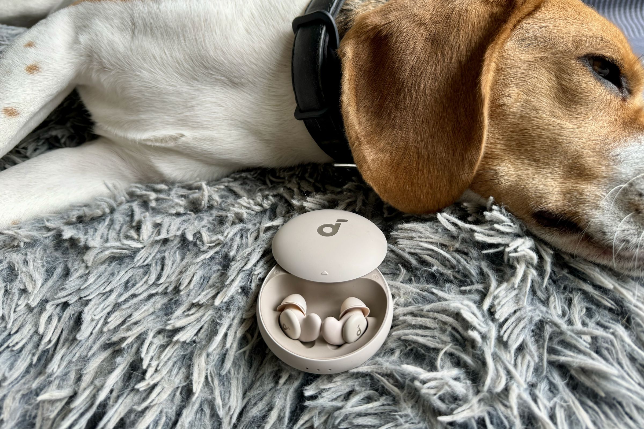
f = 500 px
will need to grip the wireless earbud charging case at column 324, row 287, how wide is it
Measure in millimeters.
65mm.
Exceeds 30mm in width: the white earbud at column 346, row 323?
Nope.
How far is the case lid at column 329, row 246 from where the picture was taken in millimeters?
259mm.
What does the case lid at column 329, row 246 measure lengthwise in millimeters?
59mm.
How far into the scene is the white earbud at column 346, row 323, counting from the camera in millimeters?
233mm.
